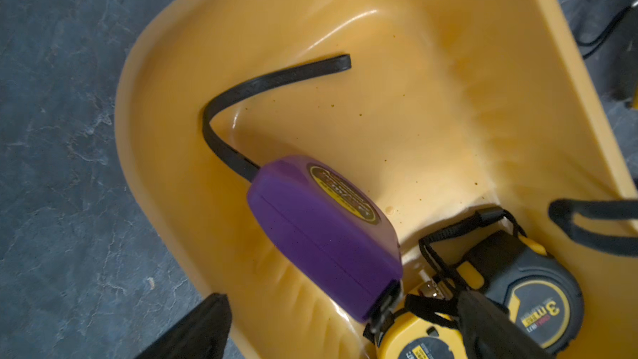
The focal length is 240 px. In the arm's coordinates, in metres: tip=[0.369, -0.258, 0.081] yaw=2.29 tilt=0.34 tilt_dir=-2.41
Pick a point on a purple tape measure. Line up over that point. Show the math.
Purple tape measure: at (324, 240)
Spot straight below the gripper: (338, 241)
Error right in the image: about -0.005 m
Error up in the image: about 0.027 m
Image right, in the arm's axes = (cos(yaw), sin(yaw)) = (cos(2.29), sin(2.29)) = (-0.659, 0.752)
Image up, in the arm's axes = (-sin(yaw), cos(yaw)) = (-0.752, -0.659)
Move = error right * image right + error up * image up = -0.005 * (-0.659, 0.752) + 0.027 * (-0.752, -0.659) = (-0.017, -0.022) m
New position = tip + move = (0.369, -0.258) + (-0.017, -0.022) = (0.352, -0.280) m
Length of the move = sqrt((-0.017)^2 + (-0.022)^2) = 0.028 m
Lined up to begin with (within 0.02 m)? 0.028 >= 0.02, so no
